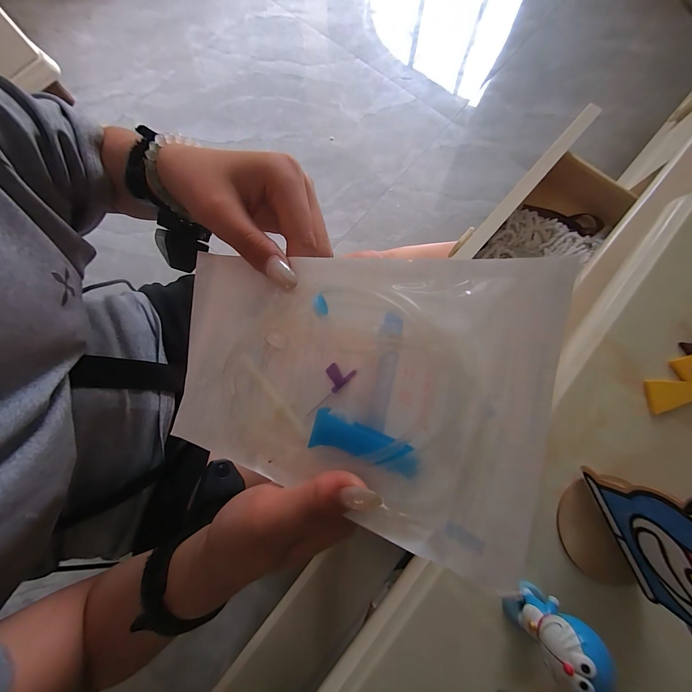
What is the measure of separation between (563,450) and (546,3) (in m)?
1.552

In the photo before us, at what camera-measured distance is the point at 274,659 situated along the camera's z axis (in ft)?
1.730

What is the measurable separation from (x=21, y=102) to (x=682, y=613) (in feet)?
2.038

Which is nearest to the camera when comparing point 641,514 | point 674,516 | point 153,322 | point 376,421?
point 376,421

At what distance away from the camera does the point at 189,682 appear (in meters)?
0.611

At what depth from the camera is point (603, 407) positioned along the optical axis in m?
0.288

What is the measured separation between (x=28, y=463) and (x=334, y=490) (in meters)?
0.236

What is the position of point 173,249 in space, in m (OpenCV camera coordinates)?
(-0.151, -0.084, 0.257)

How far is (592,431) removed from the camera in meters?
0.283

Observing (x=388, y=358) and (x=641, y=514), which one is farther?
(x=641, y=514)

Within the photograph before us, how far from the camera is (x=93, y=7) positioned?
103.8 centimetres

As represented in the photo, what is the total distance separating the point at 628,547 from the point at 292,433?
12.29 inches

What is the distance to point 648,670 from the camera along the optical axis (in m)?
0.241

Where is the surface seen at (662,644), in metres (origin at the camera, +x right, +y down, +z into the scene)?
(0.263, 0.248, 0.245)

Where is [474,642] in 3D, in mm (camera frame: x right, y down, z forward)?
(110, 254, 252)

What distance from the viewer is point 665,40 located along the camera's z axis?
1.034 metres

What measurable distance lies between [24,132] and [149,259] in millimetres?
720

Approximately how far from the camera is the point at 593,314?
298 mm

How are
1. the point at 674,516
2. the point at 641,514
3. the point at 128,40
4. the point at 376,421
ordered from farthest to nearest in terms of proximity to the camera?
the point at 128,40
the point at 641,514
the point at 674,516
the point at 376,421

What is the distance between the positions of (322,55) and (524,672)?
1422 millimetres

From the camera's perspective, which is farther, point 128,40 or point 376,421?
point 128,40

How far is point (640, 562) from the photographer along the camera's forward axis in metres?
0.240

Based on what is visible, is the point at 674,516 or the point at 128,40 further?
the point at 128,40
